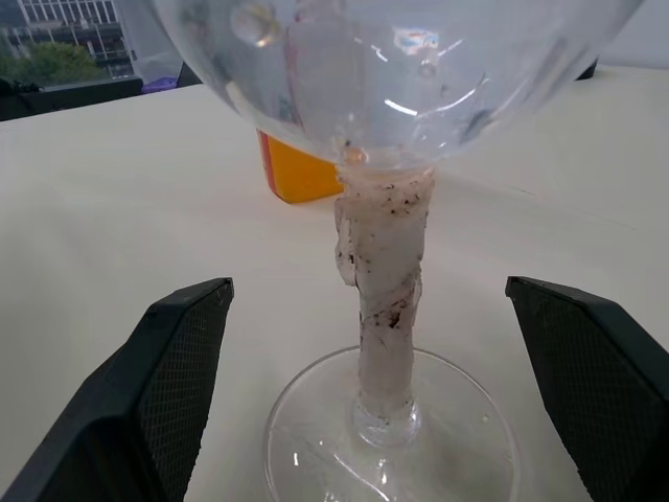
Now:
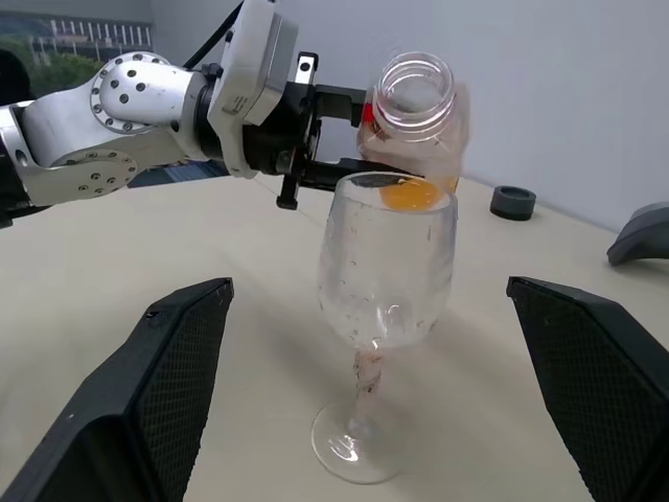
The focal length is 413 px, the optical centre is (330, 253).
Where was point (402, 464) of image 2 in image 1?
out of view
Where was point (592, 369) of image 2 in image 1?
on the gripper
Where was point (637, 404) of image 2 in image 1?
on the gripper
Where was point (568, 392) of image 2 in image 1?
on the gripper
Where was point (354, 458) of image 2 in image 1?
out of view
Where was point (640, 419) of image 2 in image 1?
on the gripper
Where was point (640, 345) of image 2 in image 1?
on the gripper
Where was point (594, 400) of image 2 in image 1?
on the gripper
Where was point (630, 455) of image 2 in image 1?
on the gripper
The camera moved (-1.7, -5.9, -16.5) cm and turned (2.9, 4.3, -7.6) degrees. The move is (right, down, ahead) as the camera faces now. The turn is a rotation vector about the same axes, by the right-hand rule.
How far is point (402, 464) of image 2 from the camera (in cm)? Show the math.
Same point in image 1: out of view, so can't triangulate
Depth: about 25.4 cm
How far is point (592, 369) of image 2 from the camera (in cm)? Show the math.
Same point in image 1: it moves with the camera, so can't triangulate
Depth: about 7.2 cm
